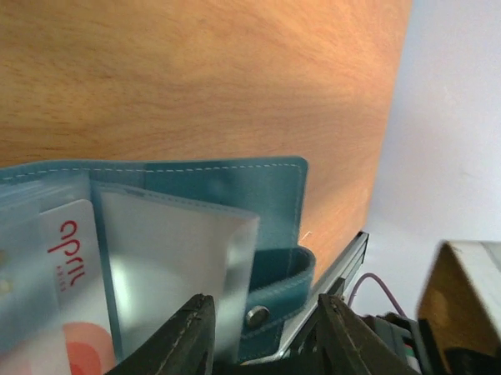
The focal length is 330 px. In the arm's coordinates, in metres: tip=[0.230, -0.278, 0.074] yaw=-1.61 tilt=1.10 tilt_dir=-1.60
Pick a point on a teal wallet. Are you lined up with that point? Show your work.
Teal wallet: at (273, 285)
Where the gripper would land if lowered vertically: (266, 313)
Error right in the picture: about 0.024 m
Error up in the picture: about -0.012 m (measured parallel to the ground, though from here the point appears above the landing spot)
Picture right, in the arm's axes = (cos(yaw), sin(yaw)) = (cos(-1.61), sin(-1.61)) = (-0.039, -0.999)
Picture up, in the arm's axes = (-sin(yaw), cos(yaw)) = (0.999, -0.039)
Move = error right * picture right + error up * picture up = 0.024 * (-0.039, -0.999) + (-0.012) * (0.999, -0.039) = (-0.013, -0.024) m
New position = tip + move = (0.230, -0.278) + (-0.013, -0.024) = (0.217, -0.302) m
Distance to move = sqrt((-0.013)^2 + (-0.024)^2) = 0.027 m
Lined up (within 0.02 m)? 0.027 >= 0.02, so no
